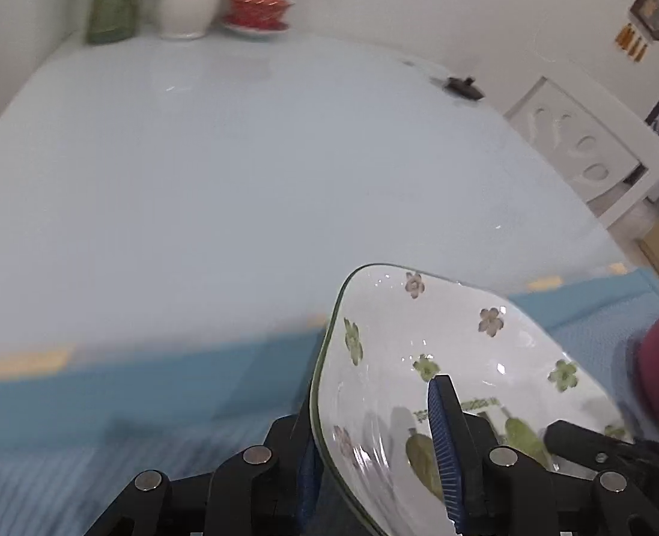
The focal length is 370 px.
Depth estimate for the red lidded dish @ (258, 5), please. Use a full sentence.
The distance between the lens and the red lidded dish @ (258, 5) is 442 mm.
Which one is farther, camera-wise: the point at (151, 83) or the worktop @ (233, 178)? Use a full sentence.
In terms of distance to the camera, between the point at (151, 83) and the worktop @ (233, 178) the larger belongs to the point at (151, 83).
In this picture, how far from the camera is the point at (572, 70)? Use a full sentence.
The estimated depth of the point at (572, 70) from the camera is 538 mm.
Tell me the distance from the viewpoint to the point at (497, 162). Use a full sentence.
The range from the camera to the point at (497, 162) is 428 mm.
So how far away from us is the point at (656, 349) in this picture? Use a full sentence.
The estimated depth of the point at (656, 349) from the camera is 202 mm.
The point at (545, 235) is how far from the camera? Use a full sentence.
The distance from the camera to the point at (545, 235) is 342 mm.
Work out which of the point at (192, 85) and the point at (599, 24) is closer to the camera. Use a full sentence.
When the point at (192, 85) and the point at (599, 24) are compared by distance to the camera, the closer is the point at (192, 85).
